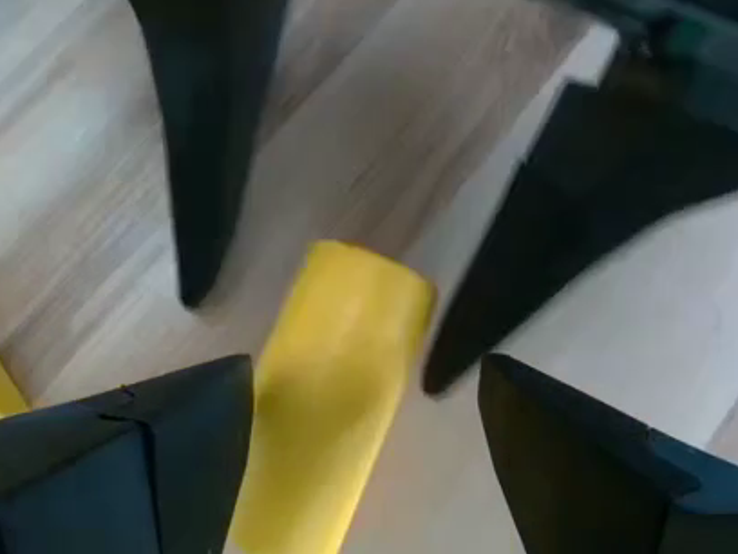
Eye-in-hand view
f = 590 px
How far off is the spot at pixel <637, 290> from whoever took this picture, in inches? It's 6.3 inches away.
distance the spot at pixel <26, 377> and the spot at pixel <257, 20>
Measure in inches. I'd say 3.8 inches.
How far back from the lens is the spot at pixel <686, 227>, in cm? I'd say 16.6 centimeters.
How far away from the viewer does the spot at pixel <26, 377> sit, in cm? Looks like 13.0 centimeters.
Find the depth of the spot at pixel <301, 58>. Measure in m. 0.153 meters.
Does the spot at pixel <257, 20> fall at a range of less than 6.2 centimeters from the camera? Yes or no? No
